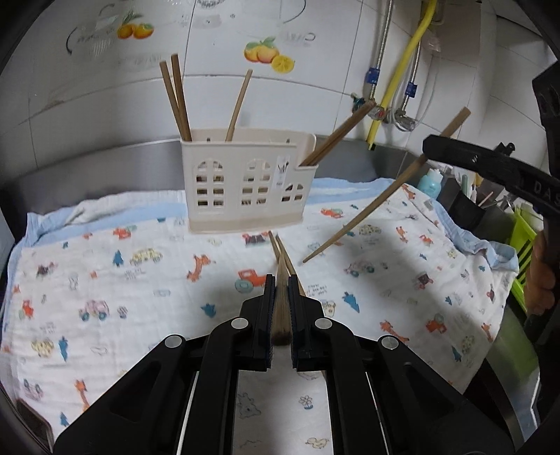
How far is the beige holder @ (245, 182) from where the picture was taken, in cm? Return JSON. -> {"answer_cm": 28.0}
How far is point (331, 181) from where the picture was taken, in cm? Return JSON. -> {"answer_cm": 51.0}
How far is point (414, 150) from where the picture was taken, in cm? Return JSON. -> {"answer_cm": 57.6}
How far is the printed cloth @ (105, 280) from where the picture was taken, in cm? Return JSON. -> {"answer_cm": 20.7}
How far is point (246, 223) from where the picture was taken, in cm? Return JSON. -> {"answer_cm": 32.6}
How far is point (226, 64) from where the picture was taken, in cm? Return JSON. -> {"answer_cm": 28.1}
